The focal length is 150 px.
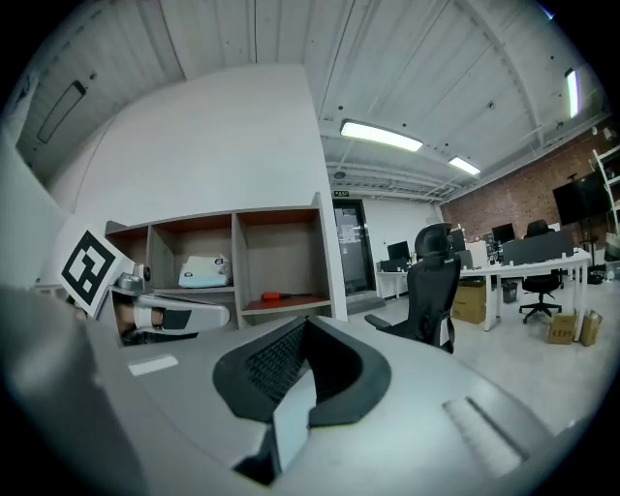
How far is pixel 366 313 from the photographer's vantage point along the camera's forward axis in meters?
2.700

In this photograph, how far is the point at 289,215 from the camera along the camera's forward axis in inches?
18.08

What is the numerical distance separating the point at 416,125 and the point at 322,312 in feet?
9.013

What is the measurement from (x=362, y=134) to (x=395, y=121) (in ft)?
2.656

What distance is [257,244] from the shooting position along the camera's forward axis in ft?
1.652

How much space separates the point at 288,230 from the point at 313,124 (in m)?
0.605

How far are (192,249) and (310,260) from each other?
442mm

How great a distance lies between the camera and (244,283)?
0.416 m

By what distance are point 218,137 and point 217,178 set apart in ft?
0.868

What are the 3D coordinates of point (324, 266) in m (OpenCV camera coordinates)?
(0.043, 0.062, 0.426)

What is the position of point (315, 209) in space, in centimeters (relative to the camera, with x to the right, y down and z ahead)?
(1.8, -10.9, 43.1)

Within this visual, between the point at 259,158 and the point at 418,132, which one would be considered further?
the point at 418,132

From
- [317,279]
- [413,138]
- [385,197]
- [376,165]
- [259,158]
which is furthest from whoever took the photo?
[385,197]

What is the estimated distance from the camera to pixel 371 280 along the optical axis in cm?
337.8

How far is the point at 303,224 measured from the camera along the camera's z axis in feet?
1.776

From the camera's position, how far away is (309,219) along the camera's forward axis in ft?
1.669

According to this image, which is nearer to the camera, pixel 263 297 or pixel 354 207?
pixel 263 297

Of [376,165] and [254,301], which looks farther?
[376,165]

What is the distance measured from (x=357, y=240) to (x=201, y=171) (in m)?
3.440

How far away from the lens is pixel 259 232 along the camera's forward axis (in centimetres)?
51.1

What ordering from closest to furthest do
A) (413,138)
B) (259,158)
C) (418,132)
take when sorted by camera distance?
1. (259,158)
2. (413,138)
3. (418,132)

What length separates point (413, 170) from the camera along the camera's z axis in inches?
103.91

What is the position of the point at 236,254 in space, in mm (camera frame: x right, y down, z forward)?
(-198, 23, 376)
